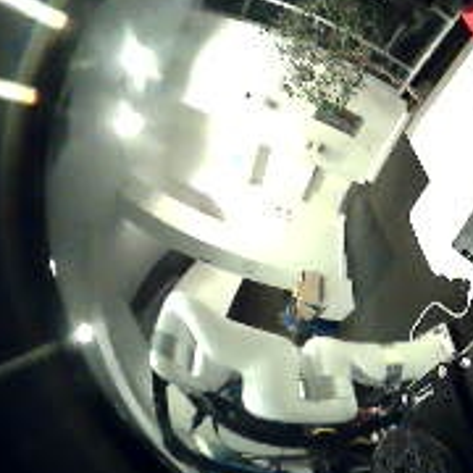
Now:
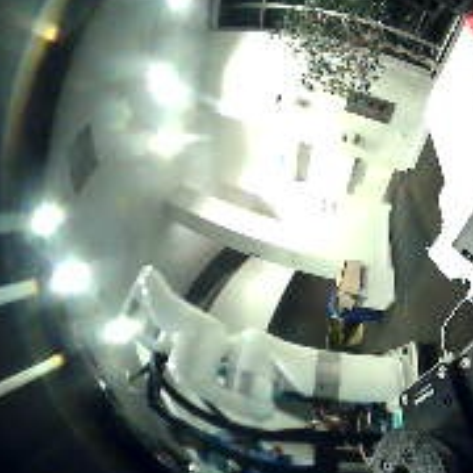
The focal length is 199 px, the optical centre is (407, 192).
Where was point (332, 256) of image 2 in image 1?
[287, 264]
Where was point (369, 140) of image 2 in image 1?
[331, 150]
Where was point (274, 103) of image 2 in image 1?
[243, 100]
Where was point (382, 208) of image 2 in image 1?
[337, 219]
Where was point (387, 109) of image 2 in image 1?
[355, 121]
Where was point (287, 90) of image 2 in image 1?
[260, 89]
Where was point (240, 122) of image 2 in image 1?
[206, 115]
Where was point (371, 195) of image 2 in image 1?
[327, 205]
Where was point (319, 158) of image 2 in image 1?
[277, 163]
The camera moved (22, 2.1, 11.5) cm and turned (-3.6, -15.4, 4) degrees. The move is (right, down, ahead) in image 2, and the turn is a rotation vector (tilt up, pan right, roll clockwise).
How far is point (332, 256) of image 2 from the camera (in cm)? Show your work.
Same point in image 1: (287, 264)
Lens distortion: too large to triangulate
Estimated depth ≈ 284.5 cm
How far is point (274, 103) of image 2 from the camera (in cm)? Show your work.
Same point in image 1: (243, 100)
Lens distortion: too large to triangulate
Estimated depth ≈ 277.9 cm
